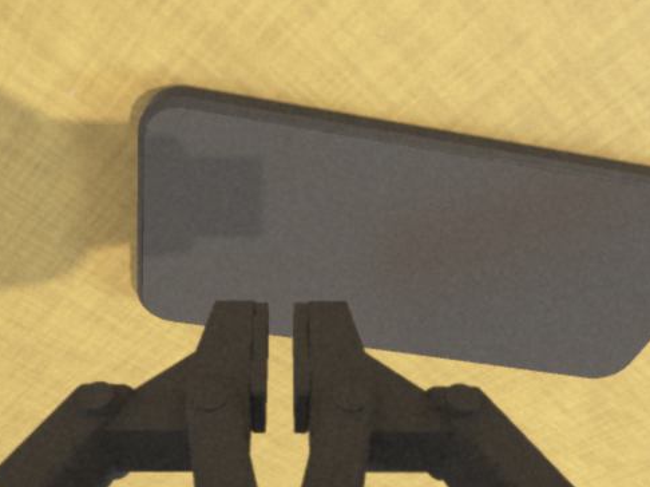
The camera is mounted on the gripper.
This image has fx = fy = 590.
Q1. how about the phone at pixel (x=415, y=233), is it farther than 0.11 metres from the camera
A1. Yes.

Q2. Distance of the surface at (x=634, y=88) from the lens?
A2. I'd say 0.140 metres.

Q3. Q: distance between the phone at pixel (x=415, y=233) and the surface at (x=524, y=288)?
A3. It's about 0.039 metres.

